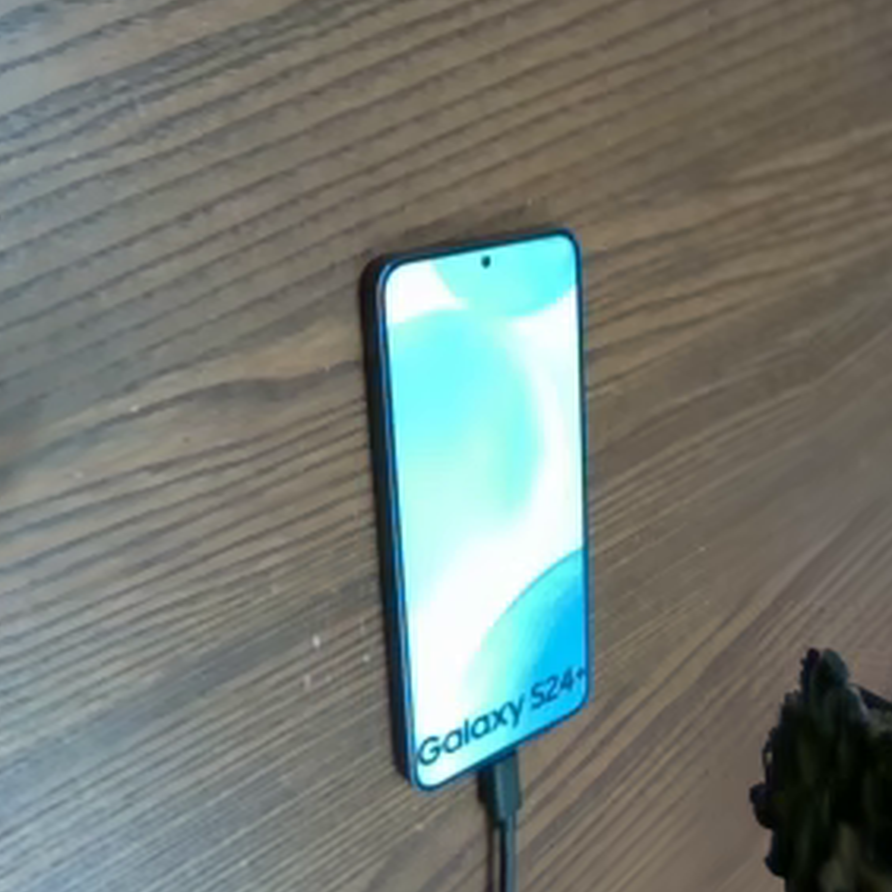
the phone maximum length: 15.5 cm.
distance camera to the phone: 28.4 cm.
